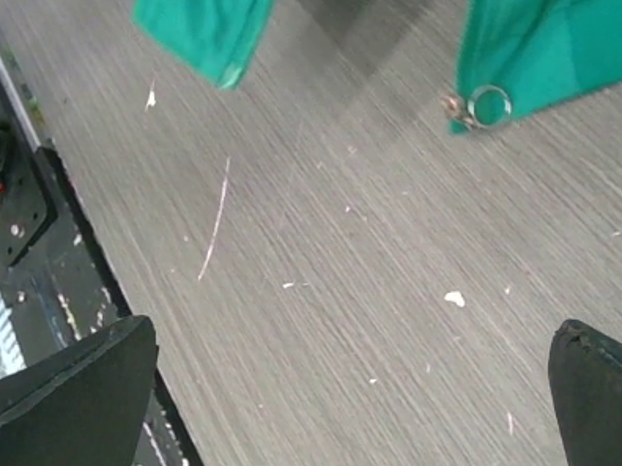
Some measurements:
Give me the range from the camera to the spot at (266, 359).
The depth of the spot at (266, 359) is 39.8 centimetres.
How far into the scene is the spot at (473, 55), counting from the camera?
The distance between the camera and the spot at (473, 55) comes out to 31.3 centimetres.
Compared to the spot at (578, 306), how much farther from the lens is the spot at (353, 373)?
The spot at (353, 373) sits deeper in the scene than the spot at (578, 306), by 6.5 centimetres.
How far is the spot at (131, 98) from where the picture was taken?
The spot at (131, 98) is at a depth of 51.3 centimetres.
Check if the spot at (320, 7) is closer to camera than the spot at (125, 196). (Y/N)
Y.
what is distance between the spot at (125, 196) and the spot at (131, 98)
distance from the spot at (125, 196) to the spot at (131, 98) is roughly 7.4 centimetres
